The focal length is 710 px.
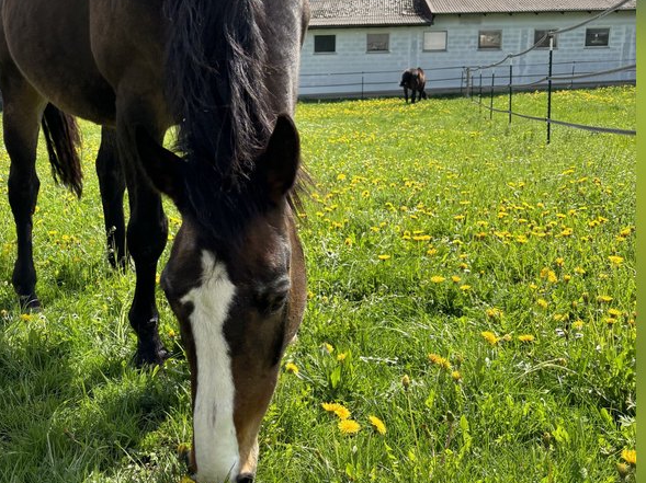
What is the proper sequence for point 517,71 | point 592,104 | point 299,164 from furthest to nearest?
point 517,71 → point 592,104 → point 299,164

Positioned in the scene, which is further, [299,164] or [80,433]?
[80,433]

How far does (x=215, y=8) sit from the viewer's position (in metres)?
2.26

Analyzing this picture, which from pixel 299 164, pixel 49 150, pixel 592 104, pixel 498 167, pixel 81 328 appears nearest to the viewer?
pixel 299 164

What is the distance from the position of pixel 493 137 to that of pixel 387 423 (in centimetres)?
865

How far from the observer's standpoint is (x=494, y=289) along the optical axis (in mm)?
3781

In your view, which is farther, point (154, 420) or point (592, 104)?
point (592, 104)

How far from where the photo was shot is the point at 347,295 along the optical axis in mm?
3919

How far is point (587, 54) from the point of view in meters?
30.8

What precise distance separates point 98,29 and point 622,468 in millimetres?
2747

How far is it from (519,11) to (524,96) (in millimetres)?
10367

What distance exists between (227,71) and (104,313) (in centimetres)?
211

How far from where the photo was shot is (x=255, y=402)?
6.77 feet

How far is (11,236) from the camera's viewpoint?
17.4ft

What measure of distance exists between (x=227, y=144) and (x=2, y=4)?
378 cm

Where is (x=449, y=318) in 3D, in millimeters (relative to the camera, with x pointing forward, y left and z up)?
(3513, -604, -370)

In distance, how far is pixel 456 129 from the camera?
12207 mm

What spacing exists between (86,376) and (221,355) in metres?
1.42

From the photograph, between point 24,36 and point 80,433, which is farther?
point 24,36

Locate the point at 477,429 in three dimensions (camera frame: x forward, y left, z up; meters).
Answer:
(2.47, -0.52, -0.64)

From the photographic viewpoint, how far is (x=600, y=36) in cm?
3133

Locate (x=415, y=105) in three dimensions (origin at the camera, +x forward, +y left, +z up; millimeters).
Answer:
(20693, -2628, 3958)

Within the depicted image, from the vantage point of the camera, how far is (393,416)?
2547 mm
